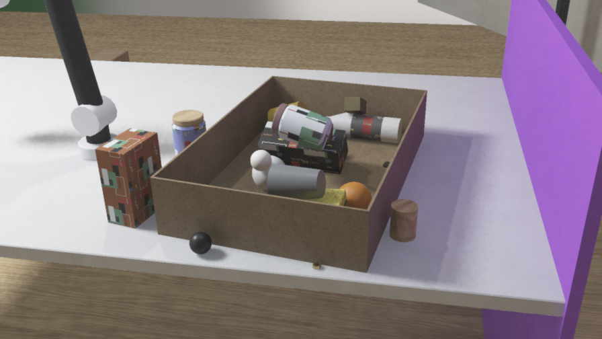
the bottle at [369, 127] depth (from camera) (meters):
1.50
the block at [355, 105] or the cylinder at [403, 220] nearer camera:
cylinder
camera proximity the jar at [302, 126] vs pixel [211, 315]:
jar at [302, 126]
pixel [145, 279] range from camera (meters):
2.21
nearer of pixel [166, 131] and pixel [325, 136]:
pixel [325, 136]
